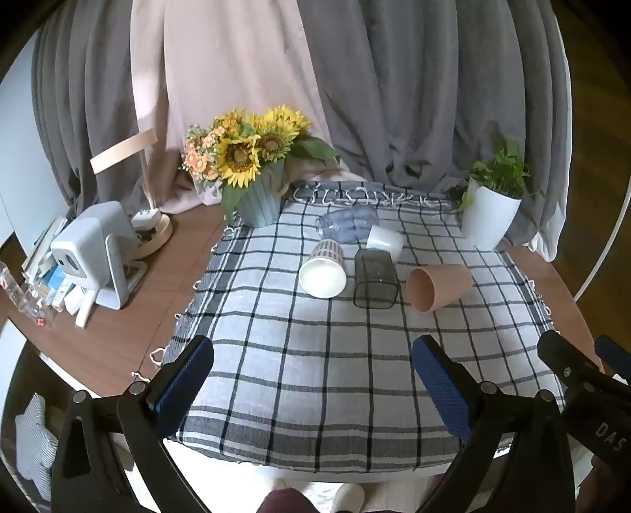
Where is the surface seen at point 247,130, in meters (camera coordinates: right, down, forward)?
(-0.116, -0.245, 0.372)

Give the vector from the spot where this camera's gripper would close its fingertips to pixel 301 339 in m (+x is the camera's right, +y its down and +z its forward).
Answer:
(-0.017, 0.068, 0.212)

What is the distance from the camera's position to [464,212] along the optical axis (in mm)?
501

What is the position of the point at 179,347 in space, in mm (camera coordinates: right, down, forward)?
(-211, 125, 327)

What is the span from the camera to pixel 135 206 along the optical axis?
2.148ft

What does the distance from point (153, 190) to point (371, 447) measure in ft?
2.698

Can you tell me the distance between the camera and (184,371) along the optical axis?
0.245 ft

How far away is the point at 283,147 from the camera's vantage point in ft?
1.282

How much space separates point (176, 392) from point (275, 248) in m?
0.445

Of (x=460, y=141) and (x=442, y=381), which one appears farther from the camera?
(x=460, y=141)

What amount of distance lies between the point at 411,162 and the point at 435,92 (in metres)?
0.209

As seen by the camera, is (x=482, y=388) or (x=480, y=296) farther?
(x=480, y=296)

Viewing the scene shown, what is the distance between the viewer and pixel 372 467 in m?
0.203

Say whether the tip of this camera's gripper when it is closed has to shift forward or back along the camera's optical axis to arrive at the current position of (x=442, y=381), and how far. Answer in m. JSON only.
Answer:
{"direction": "back", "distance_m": 0.056}

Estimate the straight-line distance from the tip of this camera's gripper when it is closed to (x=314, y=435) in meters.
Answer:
0.196

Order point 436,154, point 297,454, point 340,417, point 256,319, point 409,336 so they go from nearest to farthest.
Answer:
1. point 297,454
2. point 340,417
3. point 409,336
4. point 256,319
5. point 436,154

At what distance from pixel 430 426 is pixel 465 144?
65.8 cm

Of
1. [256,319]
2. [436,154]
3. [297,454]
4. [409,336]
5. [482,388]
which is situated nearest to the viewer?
[482,388]

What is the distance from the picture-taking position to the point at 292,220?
0.579 metres

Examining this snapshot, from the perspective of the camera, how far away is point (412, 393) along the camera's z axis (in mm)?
269

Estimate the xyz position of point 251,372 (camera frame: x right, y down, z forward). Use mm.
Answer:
(-84, 143, 303)

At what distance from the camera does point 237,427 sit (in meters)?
0.243

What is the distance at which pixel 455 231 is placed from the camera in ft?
1.768

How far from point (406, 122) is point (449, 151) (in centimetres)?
13.2

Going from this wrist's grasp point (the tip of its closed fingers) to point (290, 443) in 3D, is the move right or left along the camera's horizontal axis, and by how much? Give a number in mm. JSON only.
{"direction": "left", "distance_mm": 26}

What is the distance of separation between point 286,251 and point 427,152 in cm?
41.2

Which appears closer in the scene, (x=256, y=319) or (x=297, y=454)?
(x=297, y=454)
